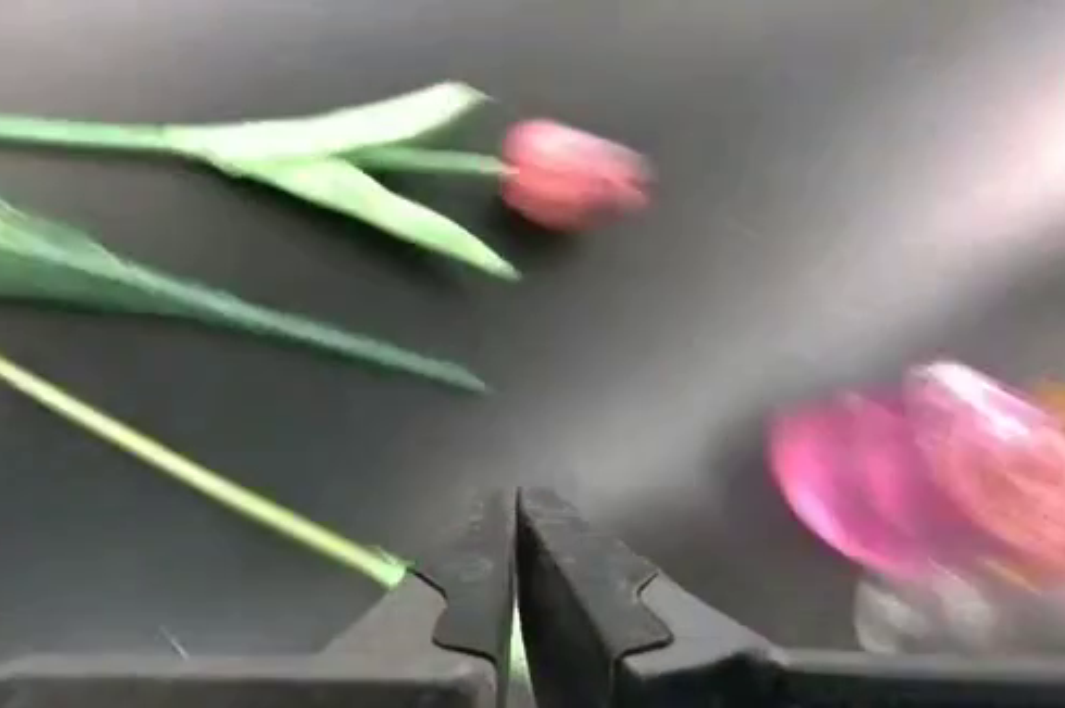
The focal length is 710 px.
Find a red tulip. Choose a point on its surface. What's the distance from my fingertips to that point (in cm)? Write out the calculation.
Where the fingertips would meet: pixel (519, 519), depth ≈ 11.0 cm
Red tulip: pixel (577, 177), depth ≈ 24.3 cm
Forward = object depth − fingertip depth = 24.3 − 11.0 = 13.3 cm
Right of the fingertips ≈ 3.2 cm
Down from the fingertips ≈ -9.5 cm
Straight-line distance = √(forward² + right² + down²) = √(13.3² + 3.2² + (-9.5)²) = 16.7 cm
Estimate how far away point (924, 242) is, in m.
0.30
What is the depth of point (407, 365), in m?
0.25
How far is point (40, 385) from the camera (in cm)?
22.3
